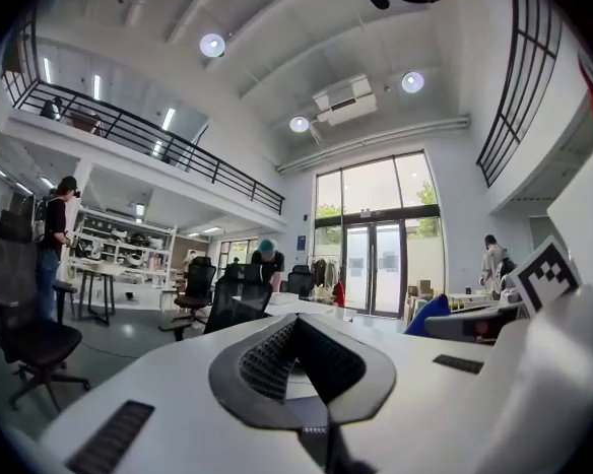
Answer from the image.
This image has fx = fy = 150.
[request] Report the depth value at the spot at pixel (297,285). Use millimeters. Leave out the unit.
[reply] 2816
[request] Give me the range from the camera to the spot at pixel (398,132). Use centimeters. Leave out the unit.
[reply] 342.3
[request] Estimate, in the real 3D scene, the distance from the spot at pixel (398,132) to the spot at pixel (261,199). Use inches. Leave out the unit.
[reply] 185.5
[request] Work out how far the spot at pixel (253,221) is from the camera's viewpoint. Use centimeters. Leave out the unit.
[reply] 451.2
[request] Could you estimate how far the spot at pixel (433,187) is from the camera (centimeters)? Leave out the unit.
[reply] 329.7
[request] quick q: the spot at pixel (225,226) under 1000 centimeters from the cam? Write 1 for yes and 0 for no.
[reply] 1
